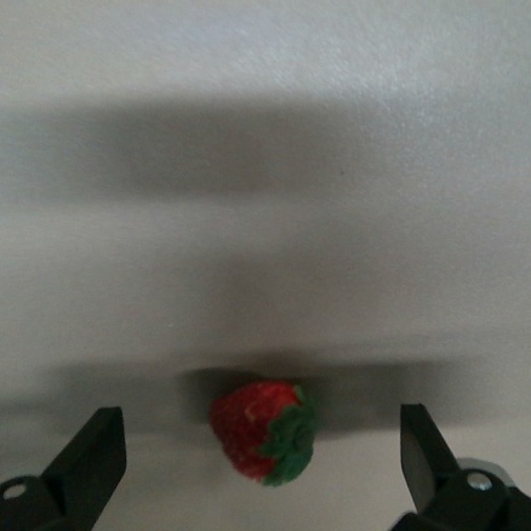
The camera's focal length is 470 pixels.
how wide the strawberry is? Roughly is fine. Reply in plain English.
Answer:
About 32 millimeters across.
